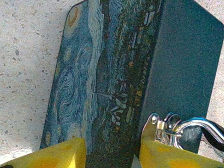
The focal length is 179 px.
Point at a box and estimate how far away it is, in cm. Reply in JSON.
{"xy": [102, 69], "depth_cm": 12.0}
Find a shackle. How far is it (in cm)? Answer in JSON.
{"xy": [198, 124], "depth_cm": 10.2}
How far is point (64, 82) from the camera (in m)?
0.163
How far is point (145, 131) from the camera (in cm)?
9.2
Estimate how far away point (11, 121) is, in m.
0.174
